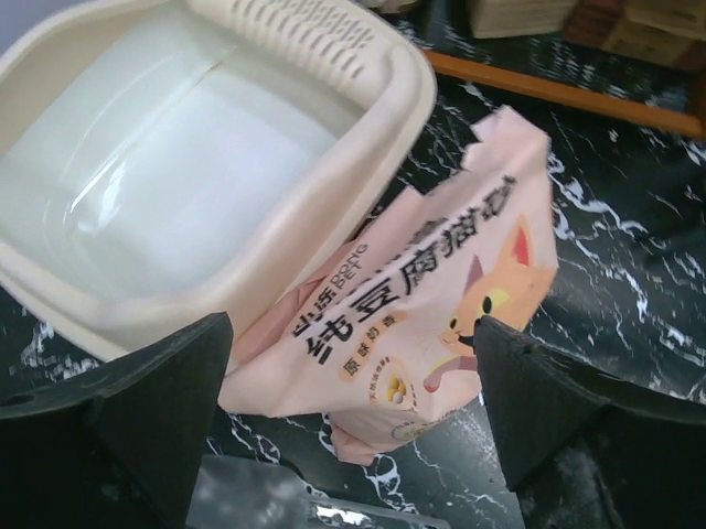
Q: 20 cm — is the point at 167,427 closer than that to the camera? True or false?
A: true
Q: Verify: the point at 134,270 has smaller depth from the camera than the point at 226,359. True or false?
A: false
Q: Depth to the point at 666,101, please. Roughly is fine. Answer in a sentence.
A: In camera coordinates, the point at 666,101 has a depth of 47 cm.
Q: In this picture, how far from the camera is the point at 650,155? Roughly is fine. Answer in a sentence.
A: By my estimate, the point at 650,155 is 45 cm from the camera.
